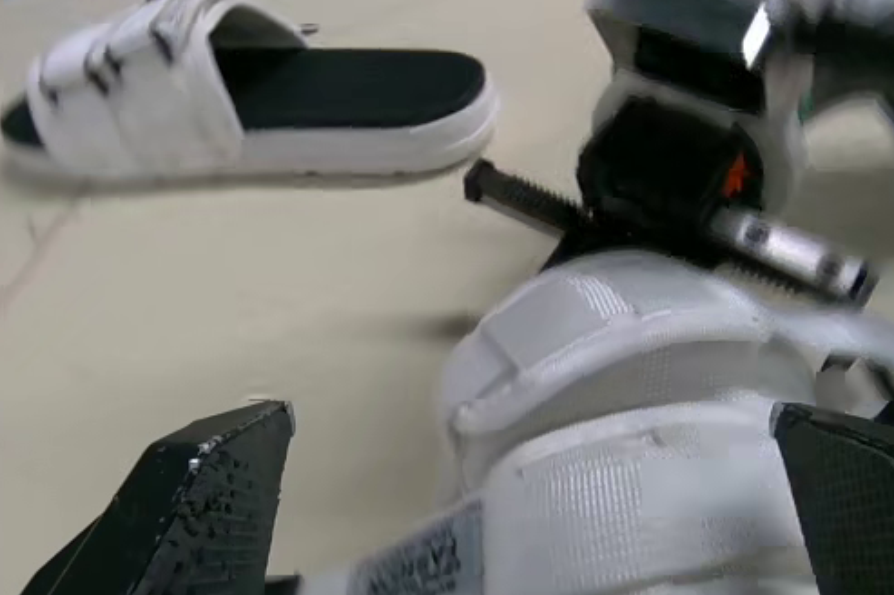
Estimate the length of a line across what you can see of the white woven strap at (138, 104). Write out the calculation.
Actual size ≈ 13.3 cm
Edge pixels: (46, 149), (294, 29)
Apparent size = √((294 - 46)² + (149 - 29)²) = 276 px
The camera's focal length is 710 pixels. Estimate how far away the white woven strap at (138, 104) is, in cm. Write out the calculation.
Depth = focal length × actual size / apparent size = 710 × 13.3 / 276 = 34.2 cm
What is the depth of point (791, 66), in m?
0.159
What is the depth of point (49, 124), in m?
0.324
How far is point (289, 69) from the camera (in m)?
0.352
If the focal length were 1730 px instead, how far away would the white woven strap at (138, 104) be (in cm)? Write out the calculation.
Depth = focal length × actual size / apparent size = 1730 × 13.3 / 276 = 83.4 cm
